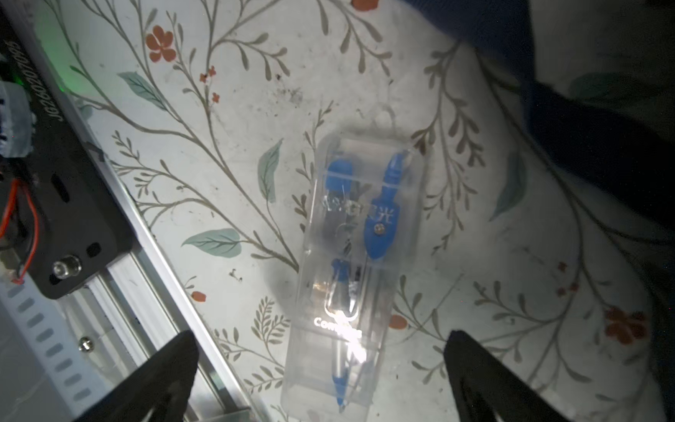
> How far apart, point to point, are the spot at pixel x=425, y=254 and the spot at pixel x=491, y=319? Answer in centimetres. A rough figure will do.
Approx. 4 cm.
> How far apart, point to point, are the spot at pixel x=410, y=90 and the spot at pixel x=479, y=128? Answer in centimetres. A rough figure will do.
Approx. 3 cm.
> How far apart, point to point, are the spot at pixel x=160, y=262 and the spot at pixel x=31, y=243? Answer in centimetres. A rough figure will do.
Approx. 7 cm.
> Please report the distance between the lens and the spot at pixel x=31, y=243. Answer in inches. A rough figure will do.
Approx. 5 in.
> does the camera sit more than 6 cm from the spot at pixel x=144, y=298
Yes.
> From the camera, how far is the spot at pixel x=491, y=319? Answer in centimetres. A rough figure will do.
Approx. 12 cm.
